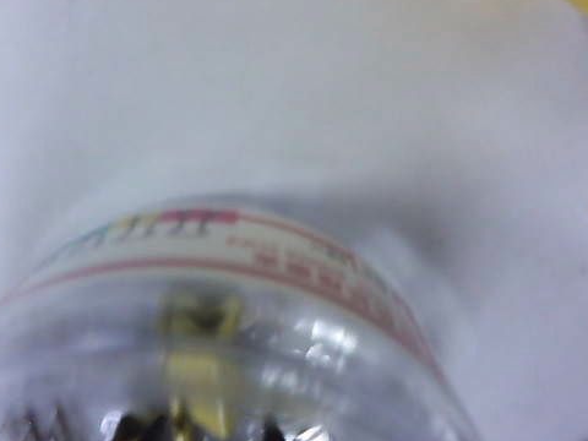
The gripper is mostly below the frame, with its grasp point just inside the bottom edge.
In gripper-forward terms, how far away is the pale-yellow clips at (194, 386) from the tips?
0.8 inches.

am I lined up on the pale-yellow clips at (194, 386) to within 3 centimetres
Yep.

